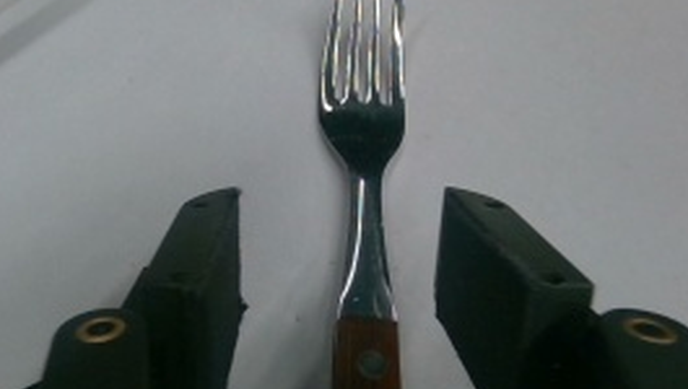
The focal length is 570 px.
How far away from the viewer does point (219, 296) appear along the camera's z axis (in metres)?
0.081

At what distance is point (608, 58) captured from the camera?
0.615ft

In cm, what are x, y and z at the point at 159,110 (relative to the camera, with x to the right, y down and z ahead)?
(-5.1, -2.3, 15.1)

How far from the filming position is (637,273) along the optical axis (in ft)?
0.487

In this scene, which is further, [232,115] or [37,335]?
[232,115]

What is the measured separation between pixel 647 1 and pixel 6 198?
213mm

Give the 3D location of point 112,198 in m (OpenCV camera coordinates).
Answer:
(-0.058, 0.001, 0.135)

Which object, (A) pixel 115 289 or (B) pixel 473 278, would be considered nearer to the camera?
(B) pixel 473 278

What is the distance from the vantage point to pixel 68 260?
4.93 inches

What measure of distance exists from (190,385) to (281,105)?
3.93 inches

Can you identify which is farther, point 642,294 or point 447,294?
point 642,294

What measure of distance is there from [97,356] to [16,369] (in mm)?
68

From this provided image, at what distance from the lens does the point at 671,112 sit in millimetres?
179

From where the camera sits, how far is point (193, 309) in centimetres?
7.0

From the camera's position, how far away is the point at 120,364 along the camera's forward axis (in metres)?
0.060

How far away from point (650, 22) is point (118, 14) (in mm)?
175

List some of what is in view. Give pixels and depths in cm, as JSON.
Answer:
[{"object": "fork", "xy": [364, 208], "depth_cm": 14.3}]

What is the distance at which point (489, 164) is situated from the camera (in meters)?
0.159
